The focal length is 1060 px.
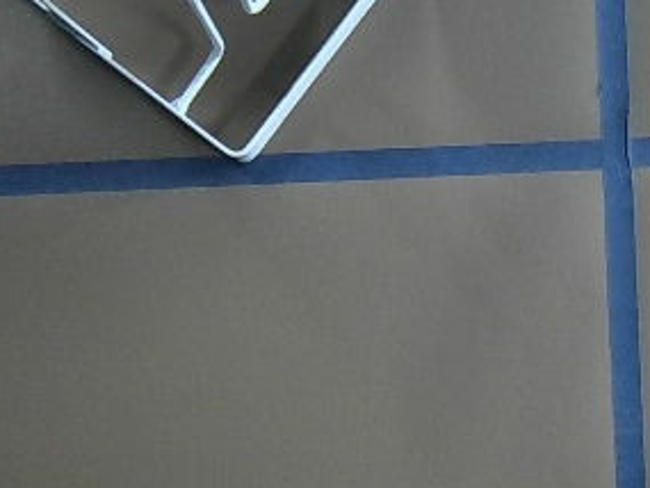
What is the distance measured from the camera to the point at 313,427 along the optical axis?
0.35 m

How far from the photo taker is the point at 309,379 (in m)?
0.35

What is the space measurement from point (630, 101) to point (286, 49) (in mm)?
115

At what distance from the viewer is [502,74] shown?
1.163 feet

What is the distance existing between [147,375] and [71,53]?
107 millimetres

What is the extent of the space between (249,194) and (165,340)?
2.19 inches

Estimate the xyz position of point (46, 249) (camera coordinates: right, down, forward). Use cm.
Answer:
(-9.0, 0.3, 36.1)

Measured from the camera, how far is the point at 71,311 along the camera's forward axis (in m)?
0.36

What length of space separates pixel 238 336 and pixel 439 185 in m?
0.08

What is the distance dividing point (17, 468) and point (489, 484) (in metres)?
0.16

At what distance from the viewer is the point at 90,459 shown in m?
0.36

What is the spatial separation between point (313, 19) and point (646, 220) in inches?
5.04

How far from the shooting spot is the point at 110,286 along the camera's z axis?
1.178 ft

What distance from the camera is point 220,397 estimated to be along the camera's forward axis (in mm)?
354

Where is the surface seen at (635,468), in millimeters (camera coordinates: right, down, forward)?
(104, 75, 342)

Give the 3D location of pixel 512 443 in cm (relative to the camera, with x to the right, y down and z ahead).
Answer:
(6.2, 6.6, 34.6)

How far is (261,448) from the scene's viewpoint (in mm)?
352

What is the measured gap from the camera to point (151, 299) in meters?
0.36
